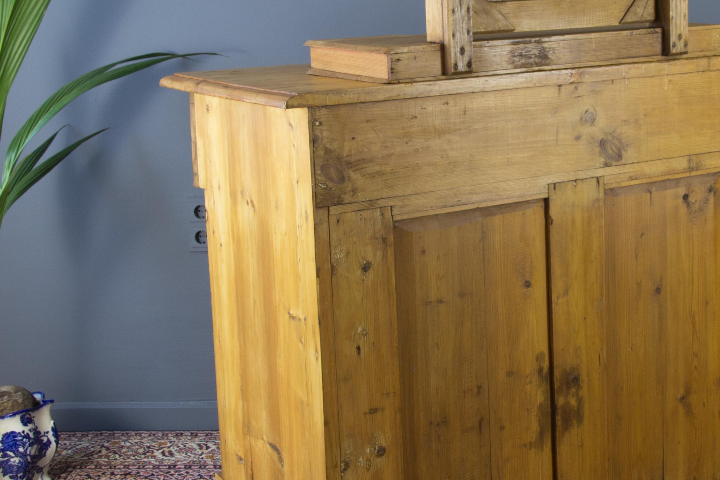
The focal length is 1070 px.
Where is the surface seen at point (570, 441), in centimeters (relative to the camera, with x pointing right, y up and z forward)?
(45, -43, 230)

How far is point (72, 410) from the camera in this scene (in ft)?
11.1

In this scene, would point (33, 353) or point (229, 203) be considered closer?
point (229, 203)

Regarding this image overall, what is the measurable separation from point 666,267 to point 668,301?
0.26 feet

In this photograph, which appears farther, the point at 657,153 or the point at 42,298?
the point at 42,298

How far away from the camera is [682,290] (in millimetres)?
2385

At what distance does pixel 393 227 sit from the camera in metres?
2.04

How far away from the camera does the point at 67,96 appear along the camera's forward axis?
2.92 meters

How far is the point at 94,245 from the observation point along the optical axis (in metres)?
3.28

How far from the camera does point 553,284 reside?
2.22 m

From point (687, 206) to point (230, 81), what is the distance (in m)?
1.04

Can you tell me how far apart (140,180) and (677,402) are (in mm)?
1664

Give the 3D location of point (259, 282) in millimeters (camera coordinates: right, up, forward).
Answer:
(-199, -84, 2240)

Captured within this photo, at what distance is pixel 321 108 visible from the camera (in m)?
1.92

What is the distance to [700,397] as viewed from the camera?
2.46 m

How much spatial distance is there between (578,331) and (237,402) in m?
0.77

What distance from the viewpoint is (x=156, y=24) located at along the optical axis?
3123mm

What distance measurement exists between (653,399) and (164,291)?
5.00 ft

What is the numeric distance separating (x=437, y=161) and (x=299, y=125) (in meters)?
0.29

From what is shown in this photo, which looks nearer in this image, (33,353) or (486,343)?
(486,343)

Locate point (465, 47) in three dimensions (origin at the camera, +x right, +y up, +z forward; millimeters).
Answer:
(206, 374, 2054)
